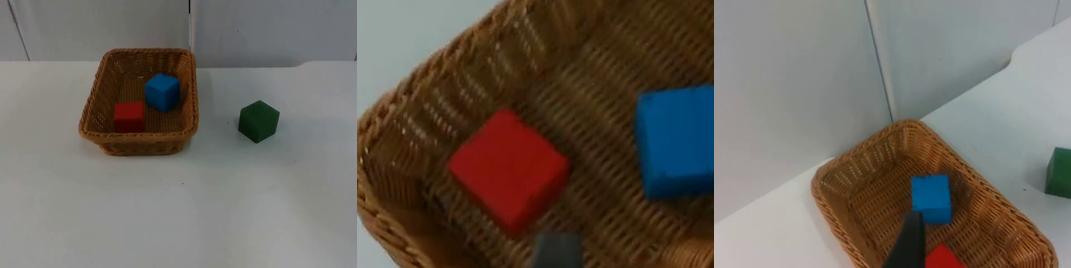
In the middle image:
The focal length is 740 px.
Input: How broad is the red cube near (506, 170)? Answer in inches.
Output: Somewhere near 2.4in.
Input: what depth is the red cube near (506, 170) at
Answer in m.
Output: About 0.408m from the camera.
